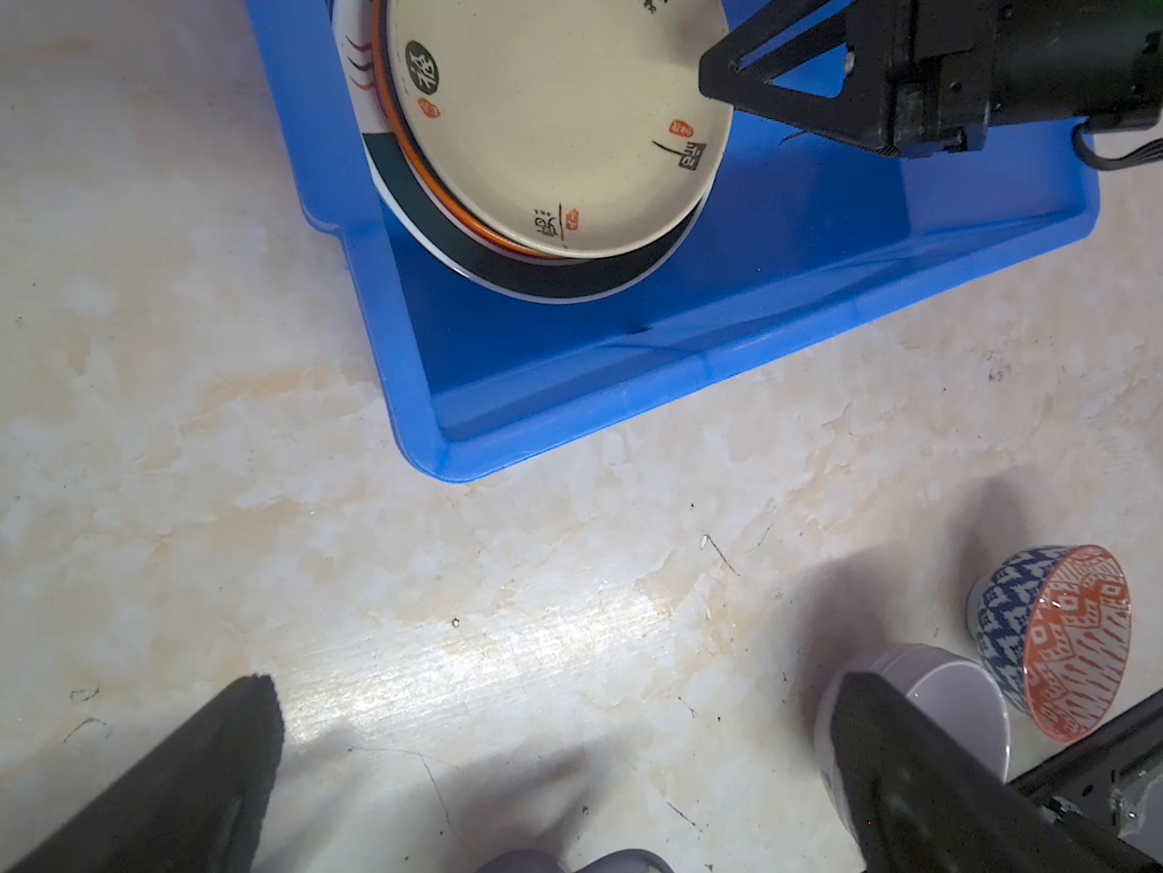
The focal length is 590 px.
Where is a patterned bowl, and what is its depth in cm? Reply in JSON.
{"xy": [1073, 671], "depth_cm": 41.3}
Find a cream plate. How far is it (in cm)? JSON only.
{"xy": [556, 11], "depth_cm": 25.5}
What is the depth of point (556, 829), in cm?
30.4
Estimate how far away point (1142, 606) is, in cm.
51.6
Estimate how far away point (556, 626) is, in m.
0.300
